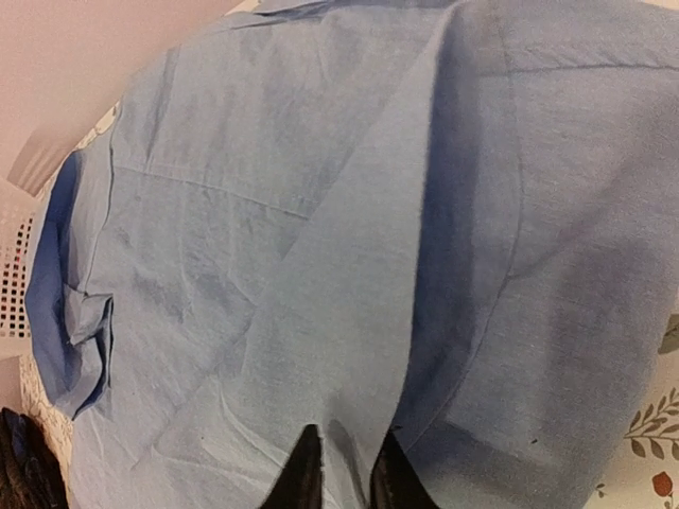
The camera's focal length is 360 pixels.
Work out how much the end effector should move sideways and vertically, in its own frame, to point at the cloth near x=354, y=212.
right by 0.3 centimeters and up by 4.8 centimeters
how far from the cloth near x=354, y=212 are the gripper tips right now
7.1 centimeters
